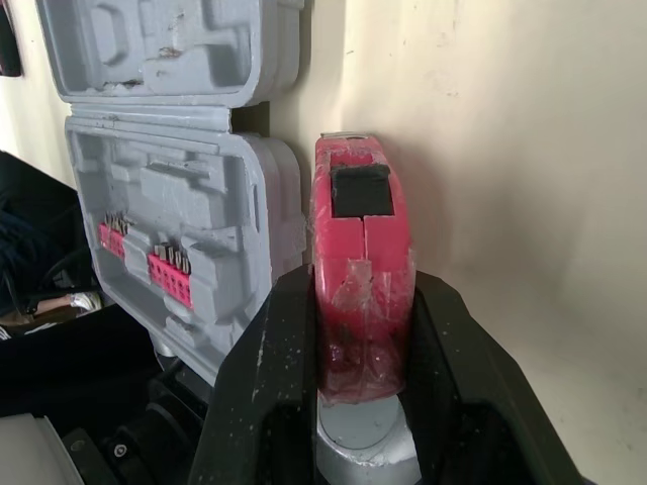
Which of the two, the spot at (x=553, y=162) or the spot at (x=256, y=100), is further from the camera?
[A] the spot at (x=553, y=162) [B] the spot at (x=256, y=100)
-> [B] the spot at (x=256, y=100)
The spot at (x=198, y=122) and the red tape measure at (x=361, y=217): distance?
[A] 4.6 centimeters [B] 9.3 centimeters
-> [B] 9.3 centimeters
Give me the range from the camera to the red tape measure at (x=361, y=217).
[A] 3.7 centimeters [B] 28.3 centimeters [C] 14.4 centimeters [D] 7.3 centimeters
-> [D] 7.3 centimeters
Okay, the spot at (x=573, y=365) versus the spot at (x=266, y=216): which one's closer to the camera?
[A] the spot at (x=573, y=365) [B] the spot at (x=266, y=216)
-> [A] the spot at (x=573, y=365)
